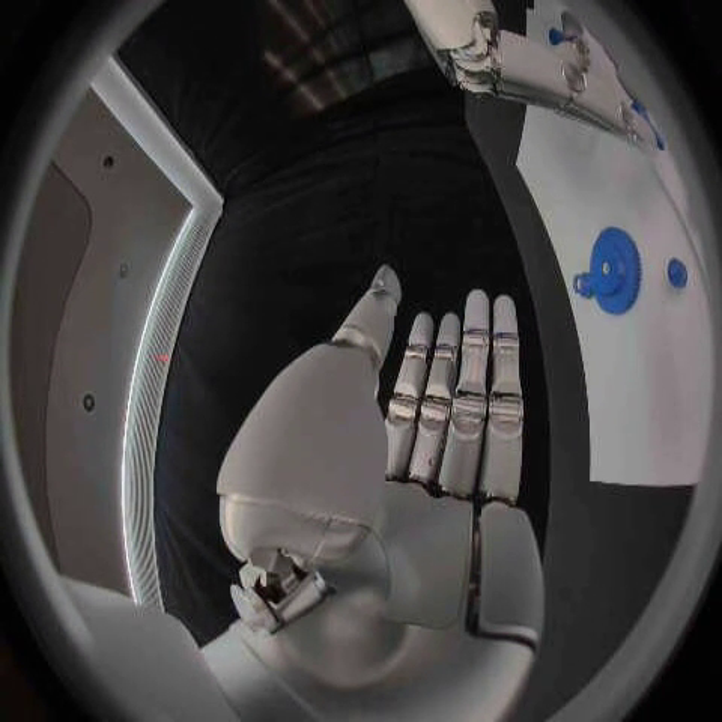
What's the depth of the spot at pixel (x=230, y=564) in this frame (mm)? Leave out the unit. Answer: 598
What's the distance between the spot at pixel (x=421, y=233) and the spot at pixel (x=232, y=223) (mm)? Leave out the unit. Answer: 1264
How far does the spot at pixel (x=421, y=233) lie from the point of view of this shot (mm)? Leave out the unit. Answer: 705
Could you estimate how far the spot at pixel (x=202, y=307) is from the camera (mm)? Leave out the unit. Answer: 1024
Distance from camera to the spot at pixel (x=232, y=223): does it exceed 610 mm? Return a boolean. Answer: true
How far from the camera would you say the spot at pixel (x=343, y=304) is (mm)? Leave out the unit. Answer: 730
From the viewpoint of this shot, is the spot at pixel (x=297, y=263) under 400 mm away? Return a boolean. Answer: false
